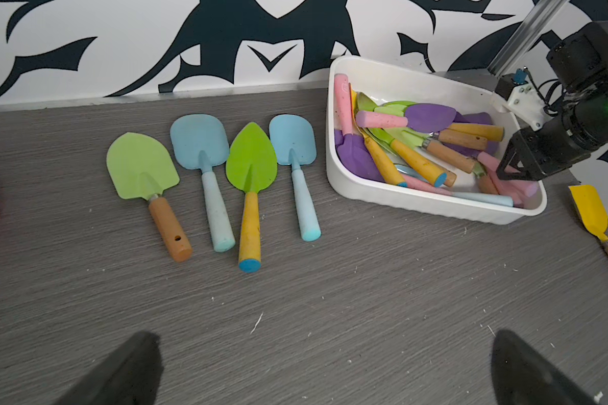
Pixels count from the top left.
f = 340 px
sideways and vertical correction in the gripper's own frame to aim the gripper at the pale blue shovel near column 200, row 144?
It's 165 millimetres to the left and 113 millimetres down.
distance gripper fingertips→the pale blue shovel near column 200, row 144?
I'd put it at 430 millimetres.
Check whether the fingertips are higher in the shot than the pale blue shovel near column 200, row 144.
No.
